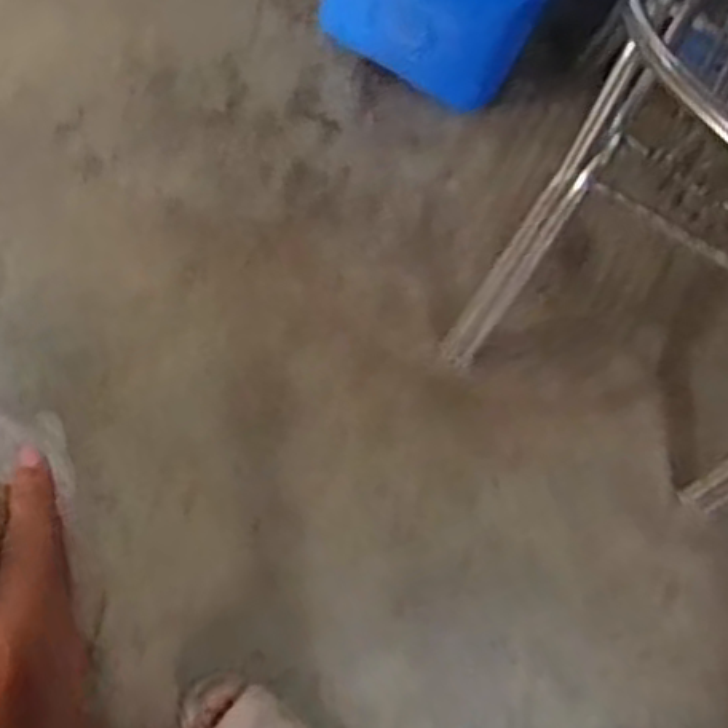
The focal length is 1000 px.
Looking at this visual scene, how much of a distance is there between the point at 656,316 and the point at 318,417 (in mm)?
598

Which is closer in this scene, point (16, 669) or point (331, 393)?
point (16, 669)

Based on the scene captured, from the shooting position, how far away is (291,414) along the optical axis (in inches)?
61.62

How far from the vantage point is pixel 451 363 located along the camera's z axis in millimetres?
1634

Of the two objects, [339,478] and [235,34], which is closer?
[339,478]

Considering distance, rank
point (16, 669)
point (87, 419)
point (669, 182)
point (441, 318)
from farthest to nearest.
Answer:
point (441, 318), point (87, 419), point (669, 182), point (16, 669)

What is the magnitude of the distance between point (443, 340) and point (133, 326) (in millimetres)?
495

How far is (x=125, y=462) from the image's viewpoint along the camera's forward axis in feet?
4.971

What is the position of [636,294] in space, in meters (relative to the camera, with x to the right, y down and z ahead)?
(0.440, -0.126, 1.753)

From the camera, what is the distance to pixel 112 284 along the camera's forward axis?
62.46 inches

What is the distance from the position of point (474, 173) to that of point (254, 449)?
622mm

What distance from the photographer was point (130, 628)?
58.09 inches

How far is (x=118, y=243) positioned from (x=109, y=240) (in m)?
0.017

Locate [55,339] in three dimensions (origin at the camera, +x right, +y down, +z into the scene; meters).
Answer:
(-0.486, -0.037, 1.547)

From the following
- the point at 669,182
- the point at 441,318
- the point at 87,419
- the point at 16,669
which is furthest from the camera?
the point at 441,318

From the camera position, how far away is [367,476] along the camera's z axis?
157.0 cm

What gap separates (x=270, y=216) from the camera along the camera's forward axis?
1675 millimetres

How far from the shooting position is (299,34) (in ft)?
5.878

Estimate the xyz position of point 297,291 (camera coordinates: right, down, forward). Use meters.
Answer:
(-0.110, -0.121, 1.638)

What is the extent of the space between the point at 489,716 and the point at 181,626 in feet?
1.432

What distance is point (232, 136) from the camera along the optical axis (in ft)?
5.593

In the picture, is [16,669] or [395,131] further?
[395,131]

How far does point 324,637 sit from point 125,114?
896 millimetres
